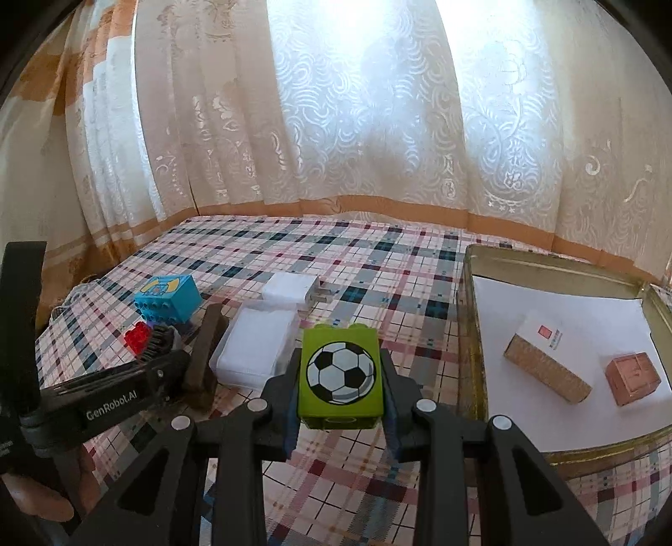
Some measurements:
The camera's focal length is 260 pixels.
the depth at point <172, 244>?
44.4 cm

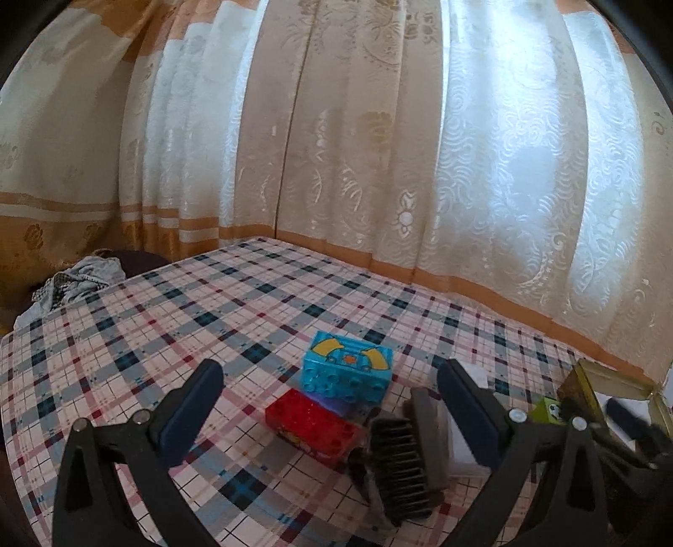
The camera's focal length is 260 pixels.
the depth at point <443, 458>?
13.2 cm

